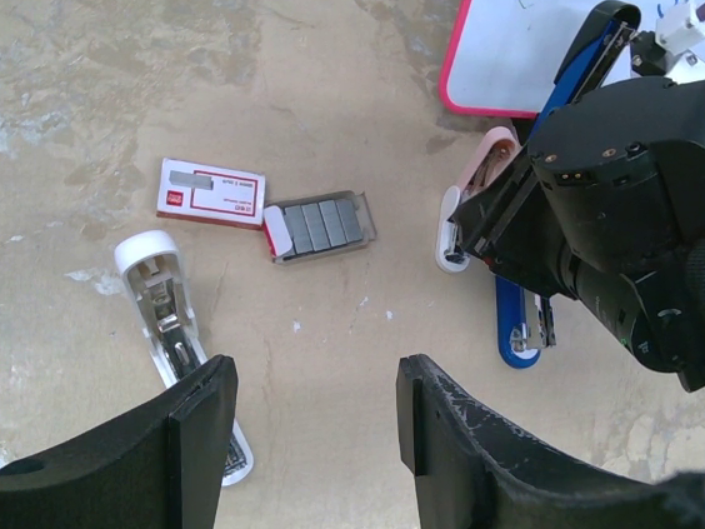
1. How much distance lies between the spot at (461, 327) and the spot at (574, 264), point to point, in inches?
It's about 6.5 in.
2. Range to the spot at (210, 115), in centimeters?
Maybe 38.5 cm.
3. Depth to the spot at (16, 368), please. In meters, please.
0.310 m.
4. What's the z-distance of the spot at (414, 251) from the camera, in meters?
Roughly 0.419 m.
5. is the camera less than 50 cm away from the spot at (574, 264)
yes
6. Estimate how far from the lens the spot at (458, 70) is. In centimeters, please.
Roughly 39.8 cm.
